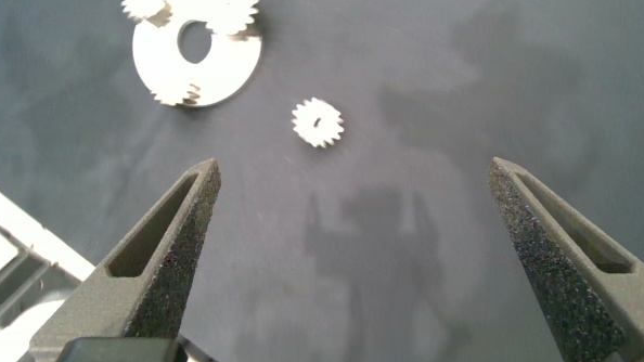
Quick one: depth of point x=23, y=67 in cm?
Roughly 41.4 cm.

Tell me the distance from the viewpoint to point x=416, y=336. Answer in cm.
Looks like 34.8 cm.

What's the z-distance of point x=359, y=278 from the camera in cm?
35.5 cm or so.

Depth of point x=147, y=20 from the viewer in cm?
The camera is 36.2 cm from point x=147, y=20.

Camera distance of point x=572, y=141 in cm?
Close to 32.3 cm.

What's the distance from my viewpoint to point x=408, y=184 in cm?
34.7 cm from the camera.

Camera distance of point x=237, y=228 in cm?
Point x=237, y=228 sits about 37.4 cm away.

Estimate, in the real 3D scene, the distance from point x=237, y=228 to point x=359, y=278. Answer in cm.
roughly 13.7 cm

